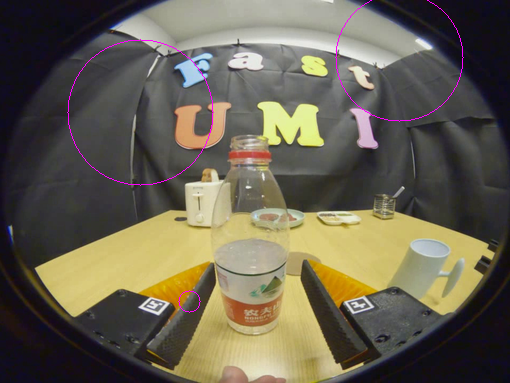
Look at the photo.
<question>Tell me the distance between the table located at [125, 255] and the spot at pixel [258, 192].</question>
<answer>16 in</answer>
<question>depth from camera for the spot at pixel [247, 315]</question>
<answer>5 in</answer>
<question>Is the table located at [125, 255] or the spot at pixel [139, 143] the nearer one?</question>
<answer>the table located at [125, 255]</answer>
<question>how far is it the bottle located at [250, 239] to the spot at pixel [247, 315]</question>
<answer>4 in</answer>
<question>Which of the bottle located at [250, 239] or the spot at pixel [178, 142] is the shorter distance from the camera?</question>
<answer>the bottle located at [250, 239]</answer>
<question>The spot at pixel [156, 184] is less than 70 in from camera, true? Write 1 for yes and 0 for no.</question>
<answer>1</answer>
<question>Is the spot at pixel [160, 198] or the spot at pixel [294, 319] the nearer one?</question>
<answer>the spot at pixel [294, 319]</answer>
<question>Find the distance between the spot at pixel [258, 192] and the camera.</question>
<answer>5 in</answer>
